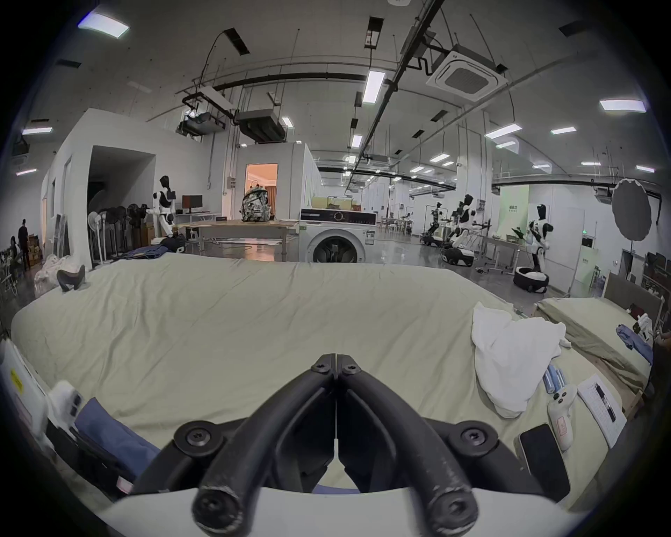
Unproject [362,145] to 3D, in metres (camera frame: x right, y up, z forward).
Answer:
(1.046, 4.833, 6.798)

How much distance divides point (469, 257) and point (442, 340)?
4.144 meters

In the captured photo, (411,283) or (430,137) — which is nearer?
(411,283)

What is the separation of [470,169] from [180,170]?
8735mm

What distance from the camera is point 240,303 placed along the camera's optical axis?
1.690ft

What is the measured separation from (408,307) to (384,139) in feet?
28.827

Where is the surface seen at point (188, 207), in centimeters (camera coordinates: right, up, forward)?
(-395.8, 165.0, 422.5)

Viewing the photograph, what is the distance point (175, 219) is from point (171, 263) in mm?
5240

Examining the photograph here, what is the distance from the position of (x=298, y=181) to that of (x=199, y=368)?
21.184ft

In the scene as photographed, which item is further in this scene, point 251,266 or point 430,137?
point 430,137

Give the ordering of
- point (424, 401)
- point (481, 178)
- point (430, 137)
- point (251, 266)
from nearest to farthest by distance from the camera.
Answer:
point (424, 401) < point (251, 266) < point (481, 178) < point (430, 137)

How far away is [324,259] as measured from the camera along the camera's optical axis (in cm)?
158.7

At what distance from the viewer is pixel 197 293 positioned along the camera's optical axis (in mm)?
535

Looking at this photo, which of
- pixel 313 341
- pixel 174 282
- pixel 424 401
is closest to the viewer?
pixel 424 401

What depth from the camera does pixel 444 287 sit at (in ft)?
2.377

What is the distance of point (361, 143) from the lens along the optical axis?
681.1 centimetres

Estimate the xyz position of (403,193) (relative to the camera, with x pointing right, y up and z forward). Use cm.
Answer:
(258.7, 286.1, 699.7)

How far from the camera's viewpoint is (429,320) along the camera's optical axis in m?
0.486

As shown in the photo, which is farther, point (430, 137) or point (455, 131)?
point (430, 137)

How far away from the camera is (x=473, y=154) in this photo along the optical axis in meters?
4.804

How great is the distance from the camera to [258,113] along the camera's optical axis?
3.908 meters

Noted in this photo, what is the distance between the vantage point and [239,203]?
19.565 ft

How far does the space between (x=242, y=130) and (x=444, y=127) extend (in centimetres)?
636.7
